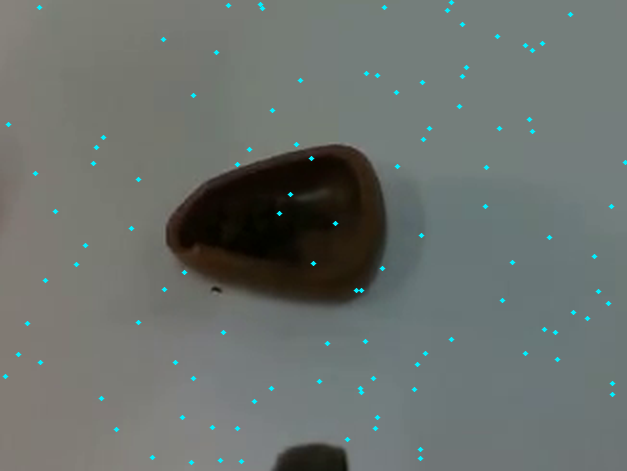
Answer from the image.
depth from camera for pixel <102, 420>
approx. 47.8 centimeters
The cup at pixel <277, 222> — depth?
approx. 50.8 centimeters
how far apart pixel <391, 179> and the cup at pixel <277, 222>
approx. 5.8 centimeters
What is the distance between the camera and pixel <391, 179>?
approx. 52.9 centimeters
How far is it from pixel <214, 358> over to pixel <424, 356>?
approx. 8.7 centimeters
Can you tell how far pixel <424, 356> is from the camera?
approx. 47.0 centimeters
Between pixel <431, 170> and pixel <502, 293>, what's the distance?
approx. 7.5 centimeters
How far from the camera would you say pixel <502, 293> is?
approx. 48.2 centimeters
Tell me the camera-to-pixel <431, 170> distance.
approx. 52.9 centimeters
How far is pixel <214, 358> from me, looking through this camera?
approx. 48.7 centimeters
